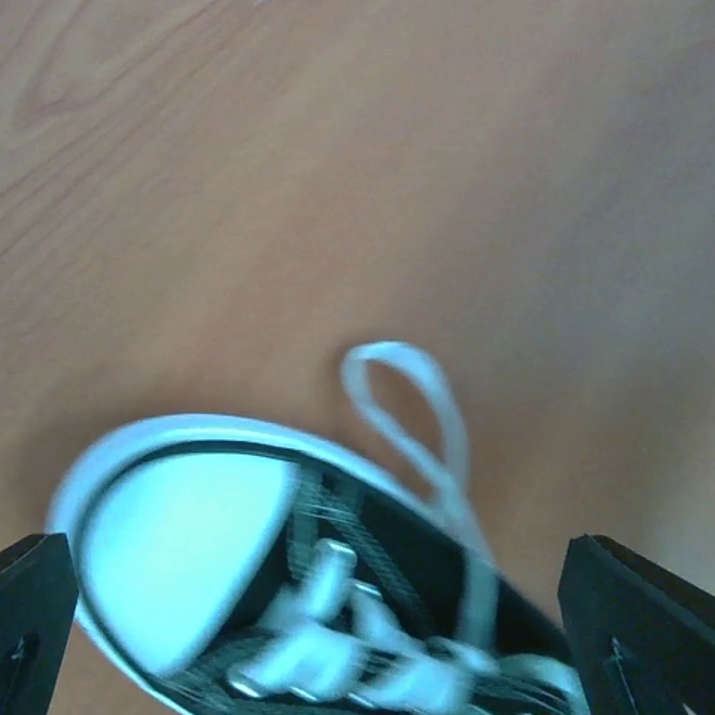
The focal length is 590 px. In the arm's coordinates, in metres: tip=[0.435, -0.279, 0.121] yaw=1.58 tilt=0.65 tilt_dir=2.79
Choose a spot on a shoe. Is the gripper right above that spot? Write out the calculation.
Shoe: at (264, 574)
Where the gripper would land: (241, 518)
Gap right in the image ≈ 0.008 m
Gap up in the image ≈ -0.017 m
Image right, in the arm's axes = (cos(yaw), sin(yaw)) = (cos(1.58), sin(1.58)) = (-0.009, 1.000)
Image up, in the arm's axes = (-sin(yaw), cos(yaw)) = (-1.000, -0.009)
Move = gap right × image right + gap up × image up = 0.008 × (-0.009, 1.000) + (-0.017) × (-1.000, -0.009) = (0.017, 0.008) m
Goal = tip + move = (0.435, -0.279) + (0.017, 0.008) = (0.452, -0.271) m
Distance to move = √(0.017² + 0.008²) = 0.019 m
Lined up (within 0.02 m)? 0.019 < 0.02, so yes
